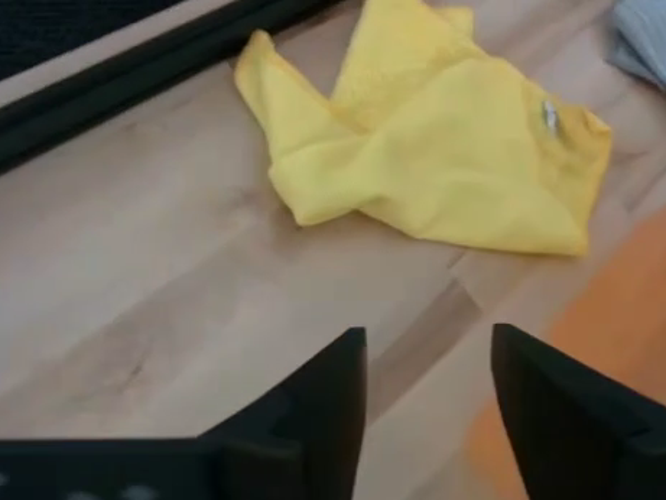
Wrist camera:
### Estimate the distance from the camera to the yellow towel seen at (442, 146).
0.297 m.

### am I lined up on the yellow towel to within 0.02 m
(yes/no)
No.

